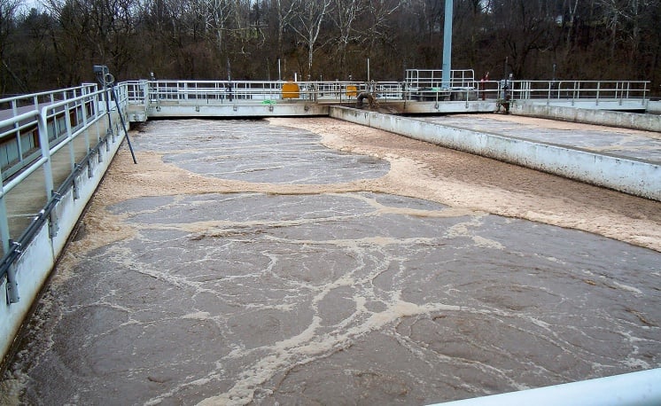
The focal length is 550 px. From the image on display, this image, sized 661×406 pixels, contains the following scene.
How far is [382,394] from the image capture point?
340 cm

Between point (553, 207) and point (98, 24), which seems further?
point (98, 24)

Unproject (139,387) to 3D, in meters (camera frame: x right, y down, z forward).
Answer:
(-1.21, 1.17, 3.47)

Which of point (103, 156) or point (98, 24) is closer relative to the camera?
point (103, 156)

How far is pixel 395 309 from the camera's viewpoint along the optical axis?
465 cm

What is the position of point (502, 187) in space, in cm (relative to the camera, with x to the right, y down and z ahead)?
(294, -26, 934)

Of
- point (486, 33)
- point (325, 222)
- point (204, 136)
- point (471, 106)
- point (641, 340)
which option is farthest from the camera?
point (486, 33)

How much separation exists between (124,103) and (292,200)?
12.9 m

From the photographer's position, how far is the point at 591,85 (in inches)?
1731

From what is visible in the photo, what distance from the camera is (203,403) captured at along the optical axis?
10.8ft

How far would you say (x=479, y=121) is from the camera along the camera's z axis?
22.1 meters

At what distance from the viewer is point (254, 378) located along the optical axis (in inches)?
142

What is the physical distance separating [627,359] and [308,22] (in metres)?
50.7

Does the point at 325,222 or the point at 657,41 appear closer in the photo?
the point at 325,222

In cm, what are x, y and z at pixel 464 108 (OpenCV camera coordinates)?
(637, -448, 2595)

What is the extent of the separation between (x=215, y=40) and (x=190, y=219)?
43.4 m

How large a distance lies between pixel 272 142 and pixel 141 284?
10875mm

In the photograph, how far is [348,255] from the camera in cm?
599

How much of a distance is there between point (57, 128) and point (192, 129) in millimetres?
12100

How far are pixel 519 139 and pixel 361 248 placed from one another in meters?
6.70

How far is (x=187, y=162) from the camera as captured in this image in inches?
473

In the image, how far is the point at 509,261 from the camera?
5.84 meters

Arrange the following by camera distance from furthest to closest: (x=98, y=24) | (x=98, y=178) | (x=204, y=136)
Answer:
(x=98, y=24) > (x=204, y=136) > (x=98, y=178)
